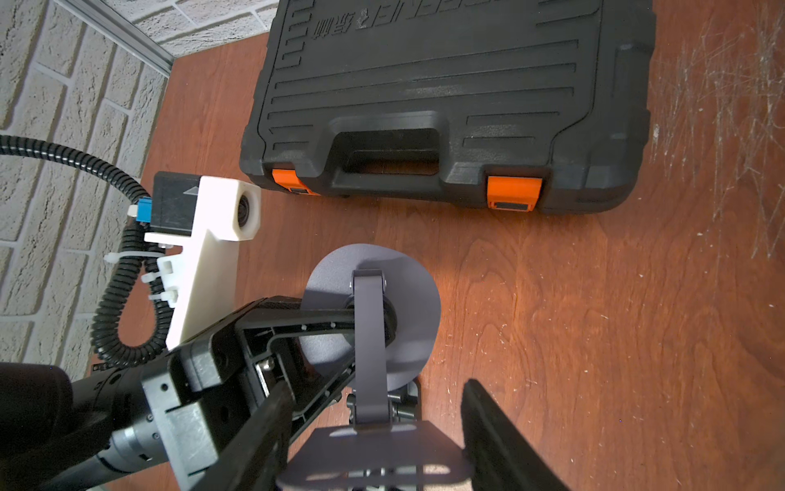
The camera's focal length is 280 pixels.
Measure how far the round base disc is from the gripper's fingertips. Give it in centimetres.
7.2 cm
